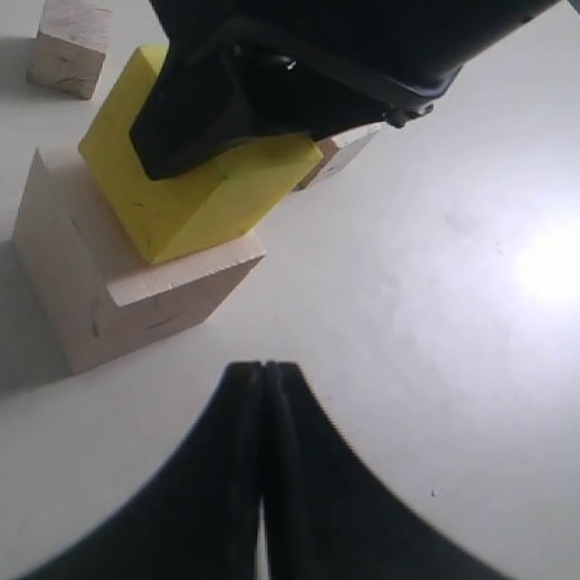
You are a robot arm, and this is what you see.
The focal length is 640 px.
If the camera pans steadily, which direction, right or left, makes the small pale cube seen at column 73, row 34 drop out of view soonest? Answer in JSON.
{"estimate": "right"}
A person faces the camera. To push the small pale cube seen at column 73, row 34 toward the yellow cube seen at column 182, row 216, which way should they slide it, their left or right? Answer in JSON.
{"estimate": "left"}
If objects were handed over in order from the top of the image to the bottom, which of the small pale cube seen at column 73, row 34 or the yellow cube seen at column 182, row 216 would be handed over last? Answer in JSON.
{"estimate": "the yellow cube"}
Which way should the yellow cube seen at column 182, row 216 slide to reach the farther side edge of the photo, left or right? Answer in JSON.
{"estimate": "right"}
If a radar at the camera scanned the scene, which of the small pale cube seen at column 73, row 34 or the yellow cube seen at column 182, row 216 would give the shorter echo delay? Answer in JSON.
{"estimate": "the yellow cube"}
